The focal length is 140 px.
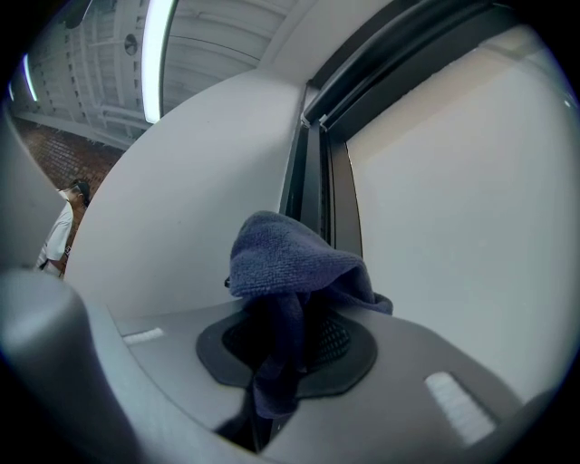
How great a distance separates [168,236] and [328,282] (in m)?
0.183

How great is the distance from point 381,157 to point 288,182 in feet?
0.490

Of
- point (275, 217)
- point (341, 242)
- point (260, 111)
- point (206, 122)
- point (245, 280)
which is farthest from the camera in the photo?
point (260, 111)

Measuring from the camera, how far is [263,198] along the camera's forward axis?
0.221 meters

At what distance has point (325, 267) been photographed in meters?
0.072

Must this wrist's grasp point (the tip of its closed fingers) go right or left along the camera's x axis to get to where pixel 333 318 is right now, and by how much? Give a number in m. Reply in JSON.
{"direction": "right", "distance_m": 0.033}

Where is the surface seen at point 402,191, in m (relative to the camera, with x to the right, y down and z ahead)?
(0.132, -0.041, 0.129)

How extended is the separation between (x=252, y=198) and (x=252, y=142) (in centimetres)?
13.3

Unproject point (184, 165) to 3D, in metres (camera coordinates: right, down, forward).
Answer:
(-0.158, -0.093, 0.168)

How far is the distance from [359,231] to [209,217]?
20.0 centimetres

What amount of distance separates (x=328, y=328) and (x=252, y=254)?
67mm

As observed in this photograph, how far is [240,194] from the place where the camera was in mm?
204

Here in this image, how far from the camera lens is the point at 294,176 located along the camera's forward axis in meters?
0.215

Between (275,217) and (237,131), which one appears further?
(237,131)

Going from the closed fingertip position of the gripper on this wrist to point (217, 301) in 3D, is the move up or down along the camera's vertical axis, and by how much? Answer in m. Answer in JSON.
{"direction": "down", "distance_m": 0.038}

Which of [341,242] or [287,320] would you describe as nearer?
[287,320]

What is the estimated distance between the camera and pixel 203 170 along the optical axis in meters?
0.183

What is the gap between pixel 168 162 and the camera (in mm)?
156

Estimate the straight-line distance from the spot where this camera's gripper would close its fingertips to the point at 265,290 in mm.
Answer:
44

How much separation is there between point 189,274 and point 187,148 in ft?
0.645

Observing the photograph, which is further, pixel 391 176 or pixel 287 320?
pixel 391 176

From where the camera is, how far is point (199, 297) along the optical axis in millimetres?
135

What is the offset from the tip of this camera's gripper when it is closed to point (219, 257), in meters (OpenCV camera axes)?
(-0.081, -0.013, 0.056)

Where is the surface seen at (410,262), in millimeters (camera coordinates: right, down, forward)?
(116, 34, 103)

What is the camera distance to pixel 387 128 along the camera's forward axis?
6.49 inches

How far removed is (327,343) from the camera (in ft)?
0.230

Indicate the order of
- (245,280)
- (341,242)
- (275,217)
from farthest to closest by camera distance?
1. (341,242)
2. (275,217)
3. (245,280)
